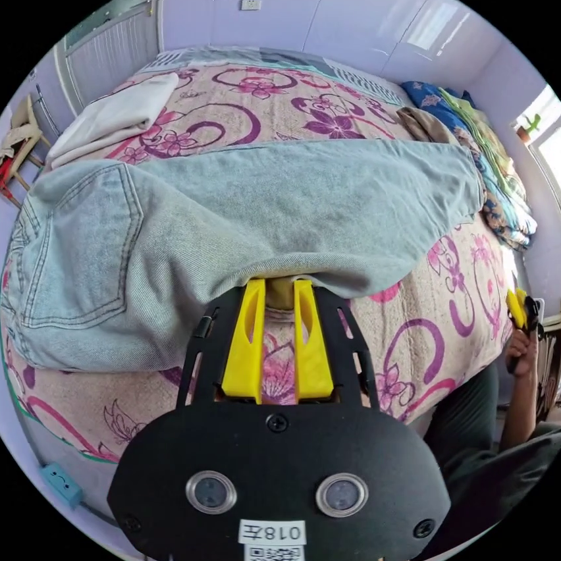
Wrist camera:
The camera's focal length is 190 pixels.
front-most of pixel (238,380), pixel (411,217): pixel (238,380)
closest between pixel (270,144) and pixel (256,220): pixel (256,220)
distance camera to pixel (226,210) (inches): 8
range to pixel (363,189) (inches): 10
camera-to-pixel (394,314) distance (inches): 9
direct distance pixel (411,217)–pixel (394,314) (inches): 7
